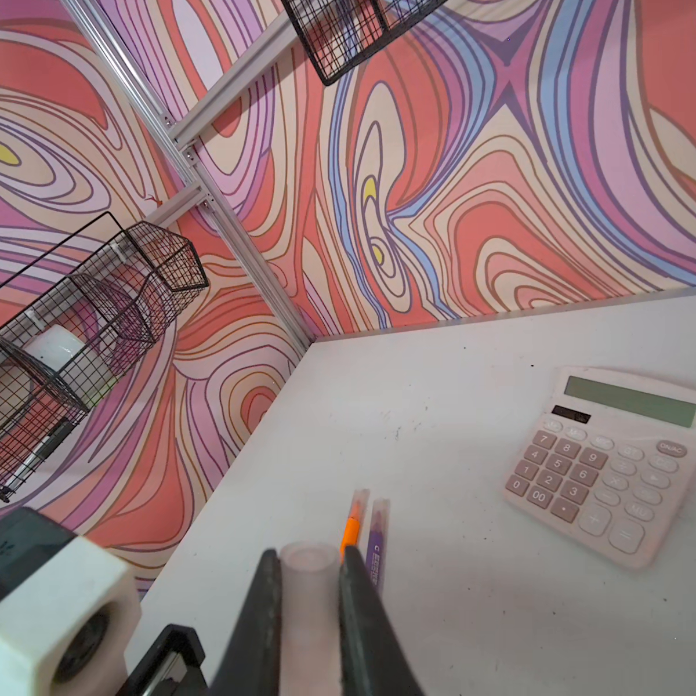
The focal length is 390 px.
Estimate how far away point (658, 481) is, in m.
0.30
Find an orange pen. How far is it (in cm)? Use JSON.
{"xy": [360, 499], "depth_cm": 47.4}
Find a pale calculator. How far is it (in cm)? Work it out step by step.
Position in the image: (600, 477)
Edges: (570, 536), (647, 378)
Apparent size = √((647 − 570)² + (536 − 378)²) = 176 px
Real size ≈ 14.8 cm
Distance from the camera = focal length × real size / apparent size = 390 × 14.8 / 176 = 32.8 cm
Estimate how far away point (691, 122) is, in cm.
37.8
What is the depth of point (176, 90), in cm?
66.6
